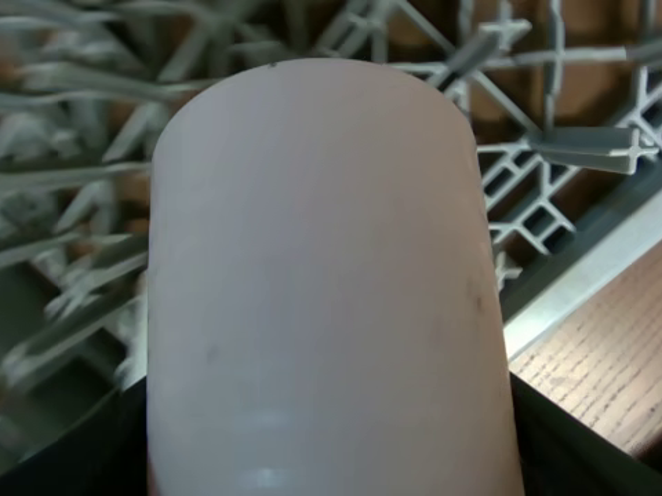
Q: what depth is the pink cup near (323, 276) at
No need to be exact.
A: about 7 cm
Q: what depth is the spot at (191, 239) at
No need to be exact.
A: about 7 cm
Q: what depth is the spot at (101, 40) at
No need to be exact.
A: about 21 cm
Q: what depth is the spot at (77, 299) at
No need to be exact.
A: about 25 cm
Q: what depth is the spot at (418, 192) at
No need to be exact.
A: about 7 cm
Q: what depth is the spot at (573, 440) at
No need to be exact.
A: about 8 cm
